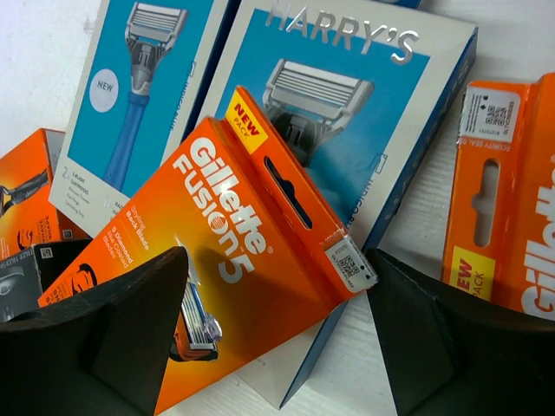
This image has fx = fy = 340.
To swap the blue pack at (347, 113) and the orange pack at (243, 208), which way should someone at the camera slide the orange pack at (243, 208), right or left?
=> right
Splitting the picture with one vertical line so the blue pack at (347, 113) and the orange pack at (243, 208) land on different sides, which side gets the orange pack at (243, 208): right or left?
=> left
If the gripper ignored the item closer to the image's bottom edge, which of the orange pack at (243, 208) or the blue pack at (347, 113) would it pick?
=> the blue pack
